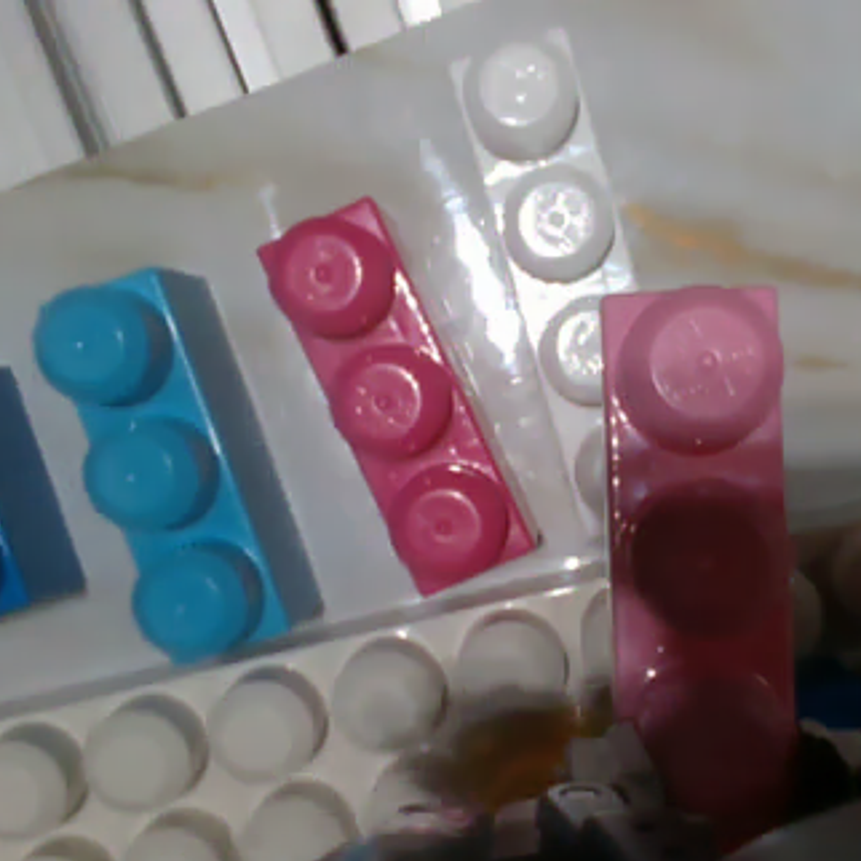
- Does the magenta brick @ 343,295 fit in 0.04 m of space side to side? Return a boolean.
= true
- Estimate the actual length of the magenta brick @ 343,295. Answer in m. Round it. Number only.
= 0.09
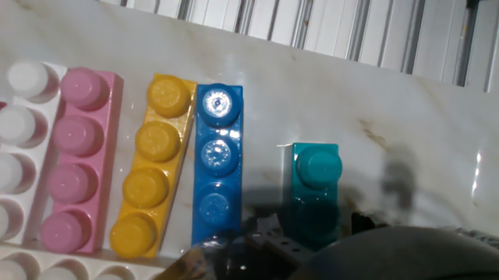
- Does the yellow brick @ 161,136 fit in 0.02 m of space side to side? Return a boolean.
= false
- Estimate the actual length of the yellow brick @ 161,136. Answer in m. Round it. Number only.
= 0.12
